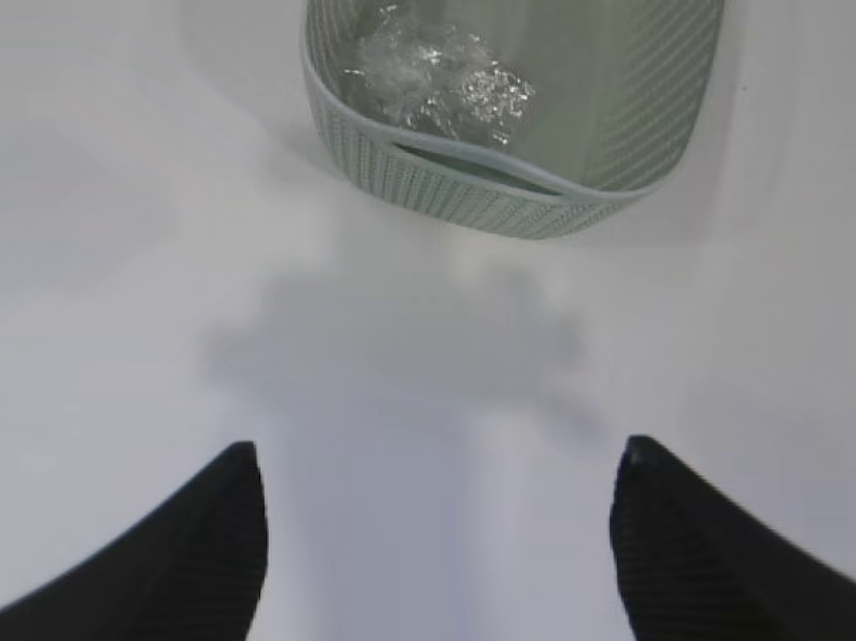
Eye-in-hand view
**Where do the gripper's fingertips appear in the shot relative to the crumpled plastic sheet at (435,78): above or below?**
below

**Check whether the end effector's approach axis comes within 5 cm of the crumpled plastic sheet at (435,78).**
yes

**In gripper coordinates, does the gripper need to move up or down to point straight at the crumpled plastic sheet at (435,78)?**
up

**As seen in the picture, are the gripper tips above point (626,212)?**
no

